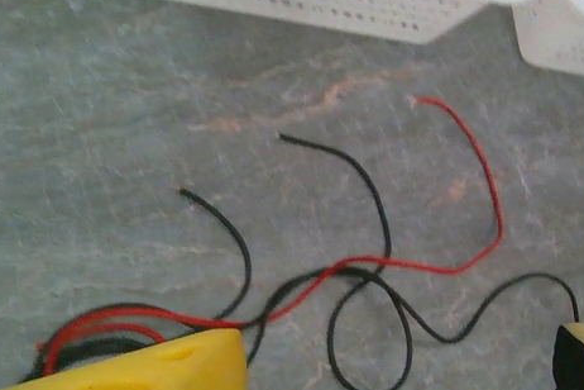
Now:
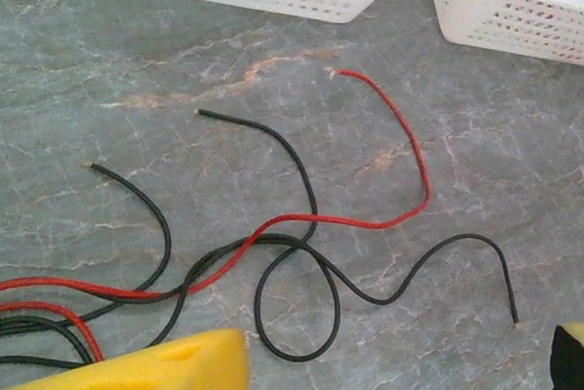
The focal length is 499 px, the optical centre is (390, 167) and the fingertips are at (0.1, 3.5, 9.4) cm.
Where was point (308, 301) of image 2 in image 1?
[379, 334]
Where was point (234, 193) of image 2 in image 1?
[311, 220]
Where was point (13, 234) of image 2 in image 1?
[109, 256]
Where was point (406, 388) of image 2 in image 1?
out of view
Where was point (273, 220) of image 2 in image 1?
[348, 250]
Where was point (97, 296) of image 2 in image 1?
[180, 322]
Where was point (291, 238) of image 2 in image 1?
[363, 270]
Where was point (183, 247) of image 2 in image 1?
[263, 275]
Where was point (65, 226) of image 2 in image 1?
[155, 249]
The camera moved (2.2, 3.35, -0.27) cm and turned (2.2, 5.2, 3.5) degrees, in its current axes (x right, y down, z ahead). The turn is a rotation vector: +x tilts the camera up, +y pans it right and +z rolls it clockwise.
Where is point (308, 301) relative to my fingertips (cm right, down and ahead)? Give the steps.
In image 1: (379, 334)
Lens distortion: small
Without the rotation = (379, 334) rotated by (-2.2, -5.2, -3.5) degrees = (344, 358)
Parallax in y = 358 − 301 = 57 px
Pixels from centre = 358 − 167 = 191 px
Depth = (focal length × move down − pixels from centre × move ahead) ÷ parallax = (499 × 3.35 − 191 × (-0.27)) ÷ 57 = (1671.65 − (-51.57)) ÷ 57 = 1723.22 ÷ 57 = 30.2 cm
Right of the camera = (x − centre x) × depth ÷ focal length = (308 − 390) × 30.2 ÷ 499 = -5.0 cm
Down from the camera = (y − centre y) × depth ÷ focal length = (301 − 167) × 30.2 ÷ 499 = 8.1 cm
Offset = (right, down, depth) − fingertips = (-5.0, 8.1, 30.2) − (0.1, 3.5, 9.4) = (-5.1, 4.6, 20.8) cm
Would closing now pinch that exact spot? no
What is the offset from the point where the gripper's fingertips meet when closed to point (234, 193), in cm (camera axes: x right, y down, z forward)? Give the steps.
In image 1: (311, 220)
Lens distortion: small
Without the rotation = (311, 220) rotated by (-2.2, -5.2, -3.5) degrees = (267, 247)
Parallax in y = 247 − 193 = 54 px
Pixels from centre = 247 − 167 = 80 px
Depth = (focal length × move down − pixels from centre × move ahead) ÷ parallax = (499 × 3.35 − 80 × (-0.27)) ÷ 54 = (1671.65 − (-21.6)) ÷ 54 = 1693.25 ÷ 54 = 31.4 cm
Right of the camera = (x − centre x) × depth ÷ focal length = (234 − 390) × 31.4 ÷ 499 = -9.8 cm
Down from the camera = (y − centre y) × depth ÷ focal length = (193 − 167) × 31.4 ÷ 499 = 1.6 cm
Offset = (right, down, depth) − fingertips = (-9.8, 1.6, 31.4) − (0.1, 3.5, 9.4) = (-9.9, -1.9, 22.0) cm
Would closing now pinch that exact spot? no
